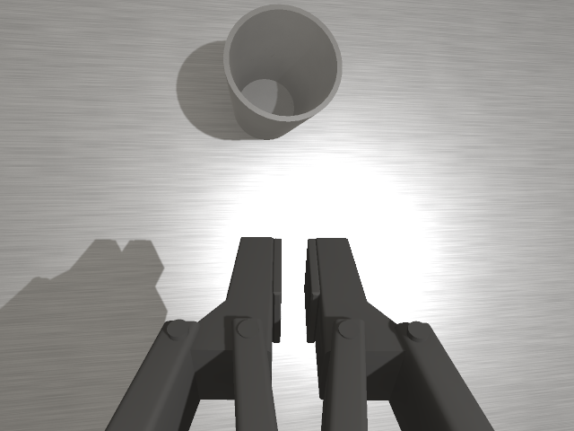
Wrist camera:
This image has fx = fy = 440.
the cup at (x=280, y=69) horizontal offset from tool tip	4 millimeters left.
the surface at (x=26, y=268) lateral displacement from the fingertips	167 millimeters left.
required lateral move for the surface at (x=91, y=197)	Left.
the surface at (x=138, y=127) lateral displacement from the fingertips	102 millimeters left.
